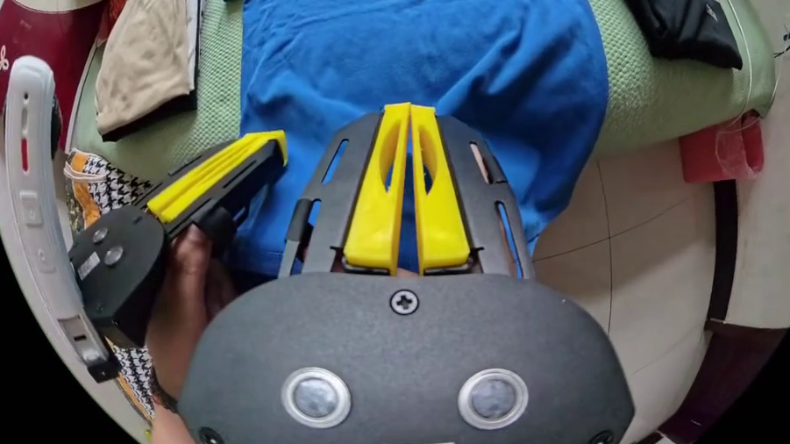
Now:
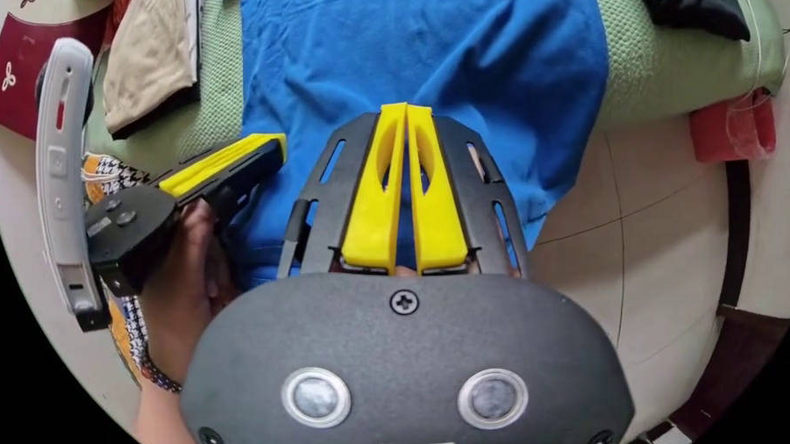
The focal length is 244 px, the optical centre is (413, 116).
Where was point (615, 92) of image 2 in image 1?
[613, 121]
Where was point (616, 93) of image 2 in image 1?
[614, 122]
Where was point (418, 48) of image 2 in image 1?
[427, 72]
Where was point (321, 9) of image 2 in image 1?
[328, 24]
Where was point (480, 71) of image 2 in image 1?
[487, 98]
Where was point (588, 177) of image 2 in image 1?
[578, 198]
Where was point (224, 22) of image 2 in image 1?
[225, 29]
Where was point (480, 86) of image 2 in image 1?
[488, 114]
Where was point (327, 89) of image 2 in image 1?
[332, 107]
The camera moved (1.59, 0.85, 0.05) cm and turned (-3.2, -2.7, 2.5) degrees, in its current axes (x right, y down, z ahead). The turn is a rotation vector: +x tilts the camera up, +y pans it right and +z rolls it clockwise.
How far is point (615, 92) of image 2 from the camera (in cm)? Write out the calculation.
Match in image 1: (613, 121)
Lens distortion: too large to triangulate
Depth by eye ≈ 19.5 cm
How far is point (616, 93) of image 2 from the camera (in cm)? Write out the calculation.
Match in image 1: (614, 122)
Lens distortion: too large to triangulate
Depth by eye ≈ 19.5 cm
